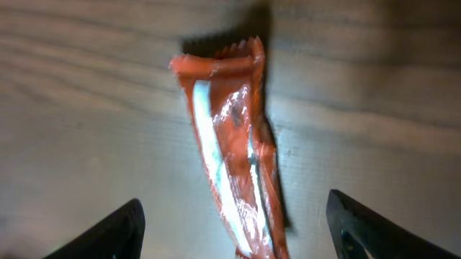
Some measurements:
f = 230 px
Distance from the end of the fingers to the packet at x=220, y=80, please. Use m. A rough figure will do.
0.06 m
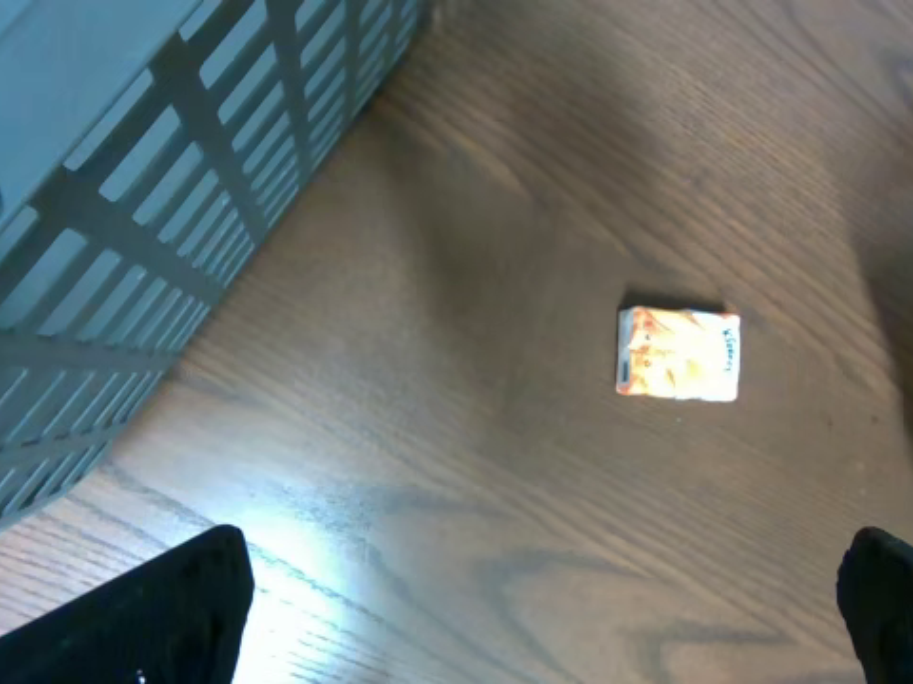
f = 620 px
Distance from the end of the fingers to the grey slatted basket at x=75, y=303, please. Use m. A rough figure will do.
0.16 m
